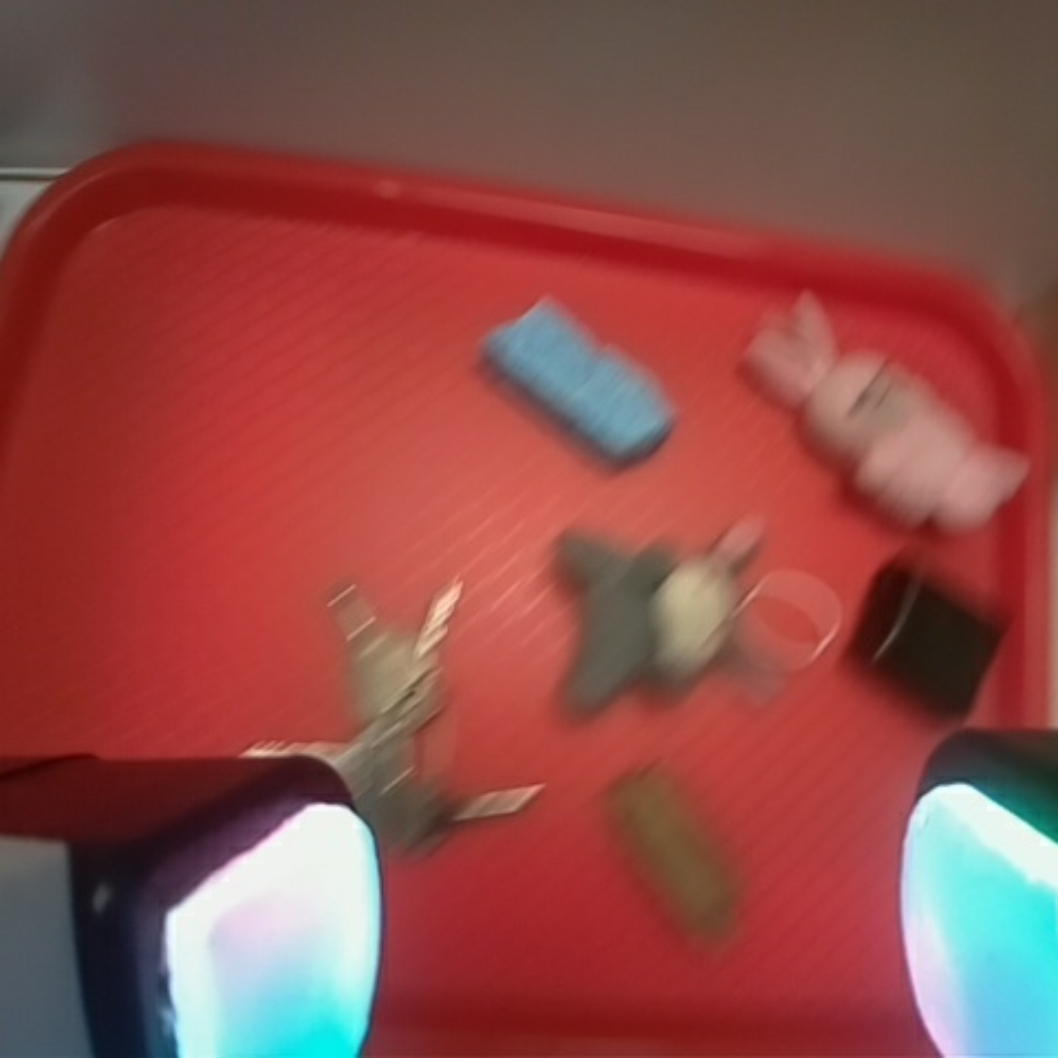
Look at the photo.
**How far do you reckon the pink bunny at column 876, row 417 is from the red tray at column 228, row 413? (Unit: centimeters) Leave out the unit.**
23.9

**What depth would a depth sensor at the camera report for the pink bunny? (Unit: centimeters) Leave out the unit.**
26.4

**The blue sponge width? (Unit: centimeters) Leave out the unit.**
3.1

